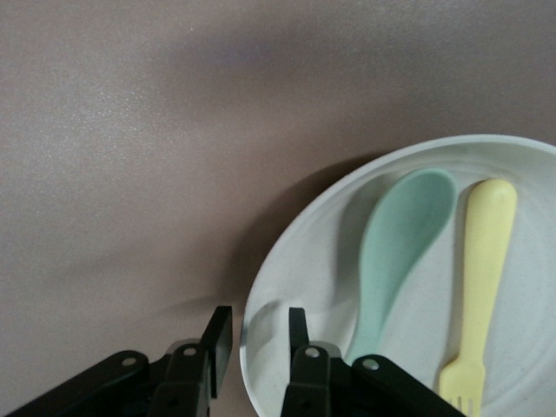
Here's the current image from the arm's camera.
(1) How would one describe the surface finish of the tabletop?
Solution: The tabletop has a mostly plain surface with a slight sheen and a fine, grainy texture.
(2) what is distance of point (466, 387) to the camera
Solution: 199 mm
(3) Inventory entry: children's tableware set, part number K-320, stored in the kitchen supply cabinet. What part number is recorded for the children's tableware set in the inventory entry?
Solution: The recorded part number is K-320.
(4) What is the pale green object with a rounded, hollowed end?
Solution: A spoon
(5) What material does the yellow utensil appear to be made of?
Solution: The yellow utensil appears to be made of plastic.
